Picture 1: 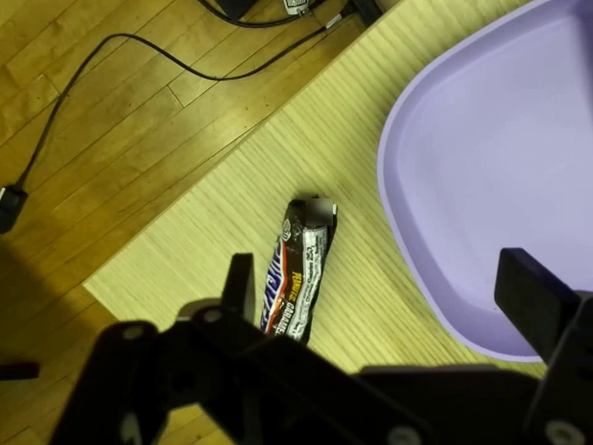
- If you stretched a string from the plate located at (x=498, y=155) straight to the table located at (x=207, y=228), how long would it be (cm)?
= 17.1
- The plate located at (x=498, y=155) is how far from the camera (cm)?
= 25.0
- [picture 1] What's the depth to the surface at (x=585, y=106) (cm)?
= 24.0
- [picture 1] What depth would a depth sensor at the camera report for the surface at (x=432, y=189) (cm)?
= 25.7
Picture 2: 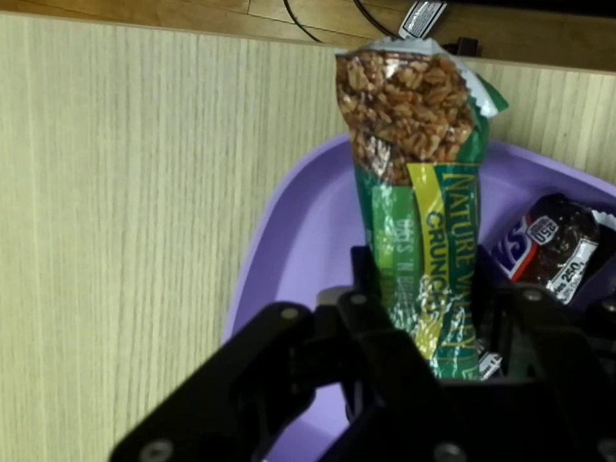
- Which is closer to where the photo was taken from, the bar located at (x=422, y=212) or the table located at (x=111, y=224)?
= bar
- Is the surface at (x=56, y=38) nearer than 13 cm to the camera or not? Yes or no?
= no
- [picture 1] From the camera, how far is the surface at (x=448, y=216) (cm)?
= 26.2
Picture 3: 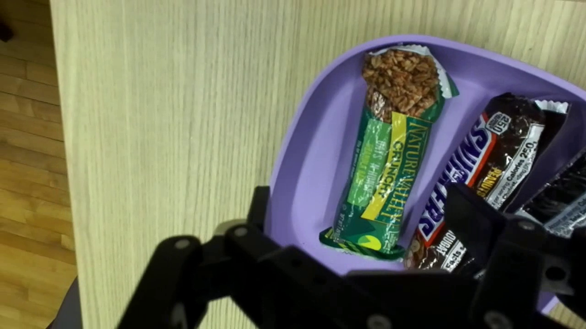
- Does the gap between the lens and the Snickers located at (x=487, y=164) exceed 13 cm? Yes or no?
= yes
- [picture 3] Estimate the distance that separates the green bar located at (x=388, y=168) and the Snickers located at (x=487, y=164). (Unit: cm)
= 5.4
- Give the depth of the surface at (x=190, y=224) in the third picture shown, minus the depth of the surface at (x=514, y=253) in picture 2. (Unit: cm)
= 6.3
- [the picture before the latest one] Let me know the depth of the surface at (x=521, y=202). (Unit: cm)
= 20.5
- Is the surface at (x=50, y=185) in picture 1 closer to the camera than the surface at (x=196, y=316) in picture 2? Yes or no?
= no
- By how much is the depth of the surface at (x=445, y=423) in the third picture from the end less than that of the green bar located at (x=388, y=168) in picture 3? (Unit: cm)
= 11.2
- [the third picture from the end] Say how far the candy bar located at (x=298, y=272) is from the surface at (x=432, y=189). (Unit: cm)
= 9.0
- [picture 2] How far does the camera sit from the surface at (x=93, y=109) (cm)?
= 22.9
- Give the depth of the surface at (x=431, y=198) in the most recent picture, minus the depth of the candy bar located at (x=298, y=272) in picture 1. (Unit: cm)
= -4.5
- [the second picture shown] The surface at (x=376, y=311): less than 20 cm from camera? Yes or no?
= yes
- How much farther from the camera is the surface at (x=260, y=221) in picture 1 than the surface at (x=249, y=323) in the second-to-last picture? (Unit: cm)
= 15.1
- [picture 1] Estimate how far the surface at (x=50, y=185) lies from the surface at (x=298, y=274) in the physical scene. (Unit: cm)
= 95.3
